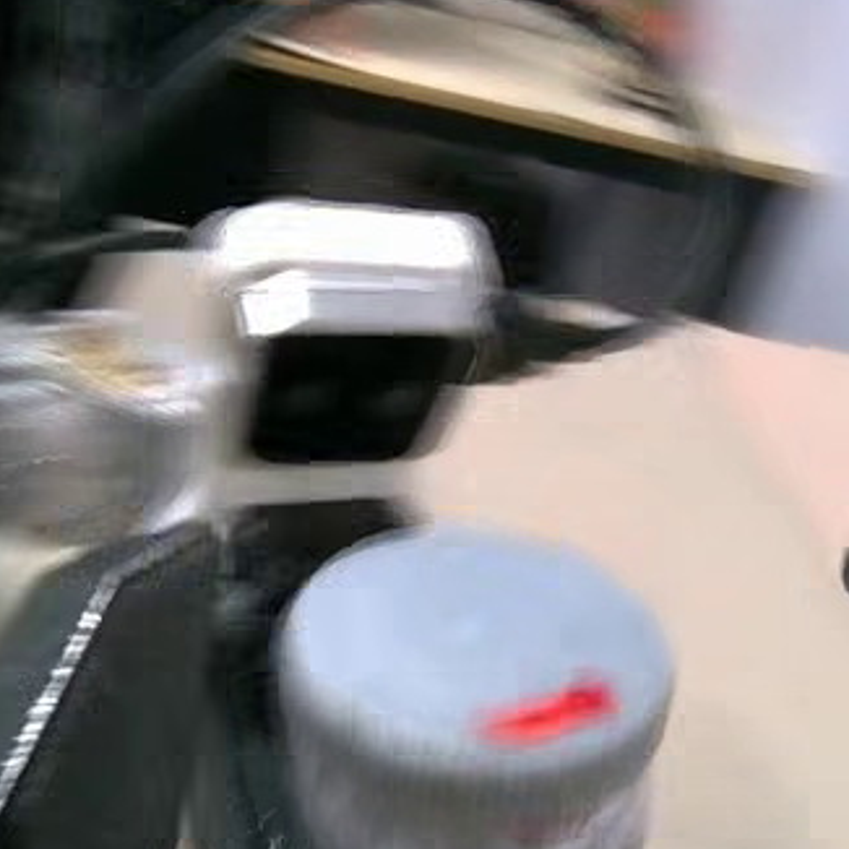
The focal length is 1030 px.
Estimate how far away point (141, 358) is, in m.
0.287
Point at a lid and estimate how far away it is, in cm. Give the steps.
Location: (485, 665)
Edges: (281, 644), (670, 681)
Span in the image = √((670 − 281)² + (681 − 644)²) = 391 px
Actual span ≈ 4.8 cm
Depth = focal length × actual span / span in the image = 1030 × 4.8 / 391 = 12.6 cm
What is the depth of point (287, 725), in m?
0.127
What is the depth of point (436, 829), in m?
0.116
